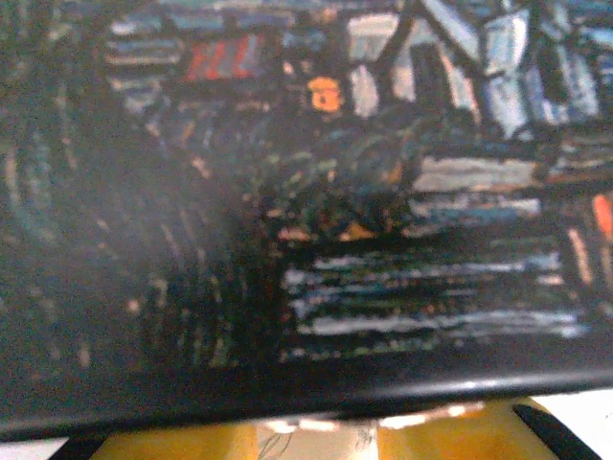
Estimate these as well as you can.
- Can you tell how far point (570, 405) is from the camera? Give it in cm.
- 11.0 centimetres
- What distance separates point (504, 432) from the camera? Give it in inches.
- 2.2 inches
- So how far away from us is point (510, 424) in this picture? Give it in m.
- 0.058 metres
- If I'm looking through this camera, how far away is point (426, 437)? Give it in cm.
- 5.8 centimetres
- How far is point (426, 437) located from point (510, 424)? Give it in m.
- 0.013 metres
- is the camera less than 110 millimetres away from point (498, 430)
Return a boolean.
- true
